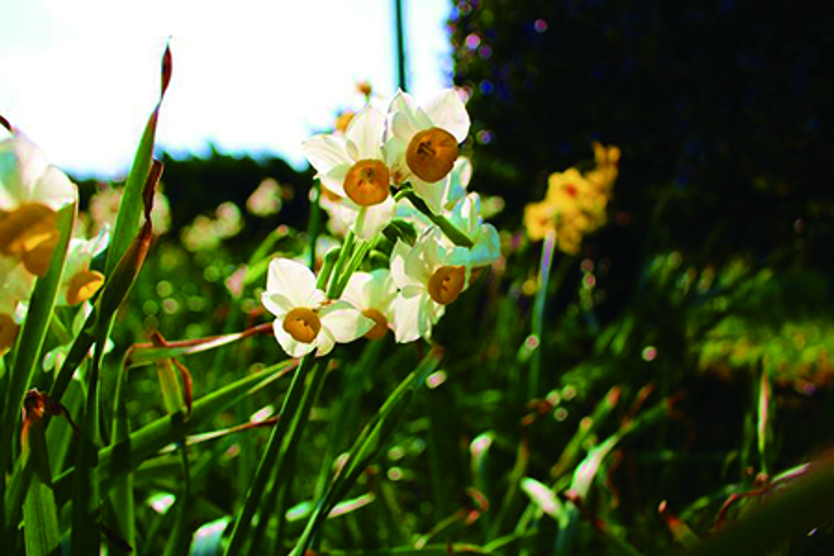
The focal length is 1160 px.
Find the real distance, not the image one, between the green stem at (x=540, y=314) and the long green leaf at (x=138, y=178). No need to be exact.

42 cm

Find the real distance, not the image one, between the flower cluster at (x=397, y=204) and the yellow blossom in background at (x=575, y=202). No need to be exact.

51 cm

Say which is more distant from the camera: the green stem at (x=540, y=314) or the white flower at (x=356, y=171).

the green stem

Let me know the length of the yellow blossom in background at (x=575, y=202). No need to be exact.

9 cm

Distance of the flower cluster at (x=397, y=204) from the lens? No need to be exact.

37 cm

